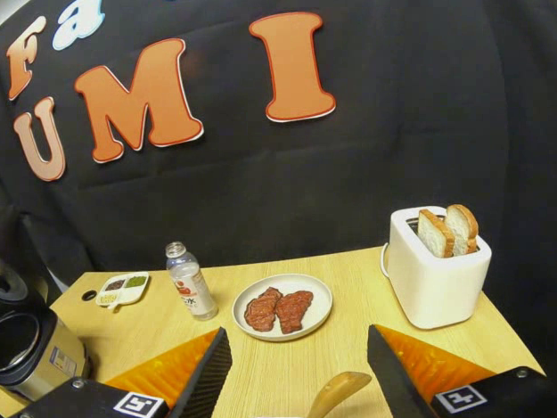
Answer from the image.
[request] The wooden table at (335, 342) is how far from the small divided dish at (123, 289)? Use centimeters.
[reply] Approximately 59.6 cm.
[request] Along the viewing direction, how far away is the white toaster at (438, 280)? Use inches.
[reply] Depth: 13.7 in.
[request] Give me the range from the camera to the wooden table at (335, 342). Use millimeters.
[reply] Estimated at 433 mm.
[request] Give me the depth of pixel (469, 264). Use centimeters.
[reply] Estimated at 33.2 cm.
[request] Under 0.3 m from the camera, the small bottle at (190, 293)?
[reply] No.
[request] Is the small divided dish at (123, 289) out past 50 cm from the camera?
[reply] Yes.
